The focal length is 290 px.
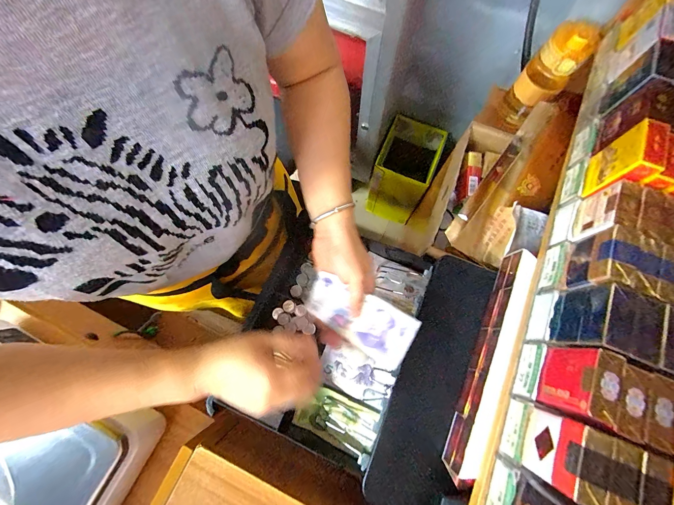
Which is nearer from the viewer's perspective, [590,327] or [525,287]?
[590,327]

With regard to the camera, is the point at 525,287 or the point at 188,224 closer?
the point at 188,224

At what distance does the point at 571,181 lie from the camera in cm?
36.1

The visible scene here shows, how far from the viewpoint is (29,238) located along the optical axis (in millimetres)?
176

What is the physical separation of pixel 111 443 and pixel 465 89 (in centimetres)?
107.1

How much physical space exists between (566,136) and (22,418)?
2.462 ft

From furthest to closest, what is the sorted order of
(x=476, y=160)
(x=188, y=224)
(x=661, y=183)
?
(x=476, y=160) → (x=661, y=183) → (x=188, y=224)

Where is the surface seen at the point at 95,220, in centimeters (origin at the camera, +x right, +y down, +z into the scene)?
(-16.5, -2.2, 19.6)

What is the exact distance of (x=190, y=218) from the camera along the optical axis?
0.250 metres

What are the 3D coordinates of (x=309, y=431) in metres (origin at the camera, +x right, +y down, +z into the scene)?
(-0.041, 0.262, 0.419)

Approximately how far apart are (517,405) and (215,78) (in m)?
0.402

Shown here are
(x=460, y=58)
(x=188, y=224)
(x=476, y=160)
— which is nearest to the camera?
(x=188, y=224)

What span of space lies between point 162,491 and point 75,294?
27.9 cm

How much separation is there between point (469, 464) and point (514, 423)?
2.71 inches

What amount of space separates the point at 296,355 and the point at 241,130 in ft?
0.728

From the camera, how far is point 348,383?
0.436m

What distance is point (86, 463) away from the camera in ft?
1.151

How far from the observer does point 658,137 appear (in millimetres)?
285

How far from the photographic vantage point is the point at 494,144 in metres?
0.533

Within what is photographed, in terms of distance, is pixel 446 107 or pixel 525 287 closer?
pixel 525 287

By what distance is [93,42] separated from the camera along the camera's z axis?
151 mm

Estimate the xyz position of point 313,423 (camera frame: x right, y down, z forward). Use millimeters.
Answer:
(-35, 254, 424)

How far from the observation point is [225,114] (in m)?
0.216
